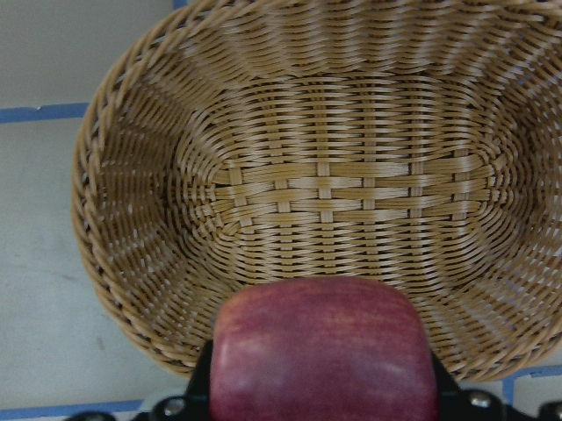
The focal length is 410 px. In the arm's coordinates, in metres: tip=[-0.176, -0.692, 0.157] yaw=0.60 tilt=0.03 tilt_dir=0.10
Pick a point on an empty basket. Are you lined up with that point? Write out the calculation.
Empty basket: pixel (325, 194)
Spot straight below the gripper: (312, 357)
Gap right in the image ≈ 0.023 m
Gap up in the image ≈ 0.052 m
Image right, in the arm's axes = (cos(yaw), sin(yaw)) = (cos(0.60), sin(0.60)) = (0.825, 0.565)
Image up, in the arm's axes = (-sin(yaw), cos(yaw)) = (-0.565, 0.825)
Move = gap right × image right + gap up × image up = 0.023 × (0.825, 0.565) + 0.052 × (-0.565, 0.825) = (-0.010, 0.056) m
New position = tip + move = (-0.176, -0.692) + (-0.010, 0.056) = (-0.186, -0.636) m
Length of the move = √((-0.010)² + 0.056²) = 0.057 m
Lined up (within 0.02 m)? 0.057 ≥ 0.02, so no
